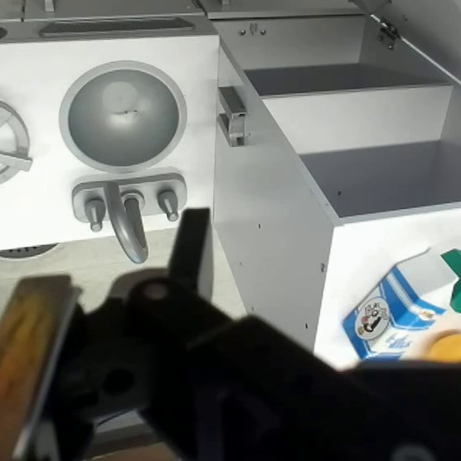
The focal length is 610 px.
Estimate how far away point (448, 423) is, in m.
0.082
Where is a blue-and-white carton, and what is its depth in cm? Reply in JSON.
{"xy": [400, 308], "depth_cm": 49.8}
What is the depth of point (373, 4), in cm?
76.0
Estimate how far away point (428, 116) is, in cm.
74.5
